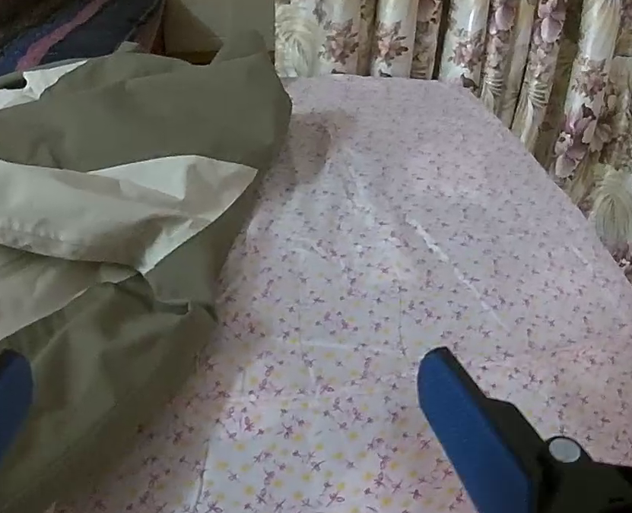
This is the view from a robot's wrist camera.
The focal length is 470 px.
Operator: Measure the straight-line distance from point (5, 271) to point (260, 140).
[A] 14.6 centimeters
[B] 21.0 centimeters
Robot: B
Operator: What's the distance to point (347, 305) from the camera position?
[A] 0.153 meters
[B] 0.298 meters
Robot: B
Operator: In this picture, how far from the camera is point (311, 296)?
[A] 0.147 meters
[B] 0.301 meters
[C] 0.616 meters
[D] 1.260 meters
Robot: B
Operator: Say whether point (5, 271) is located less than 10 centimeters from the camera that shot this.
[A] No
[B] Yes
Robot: A
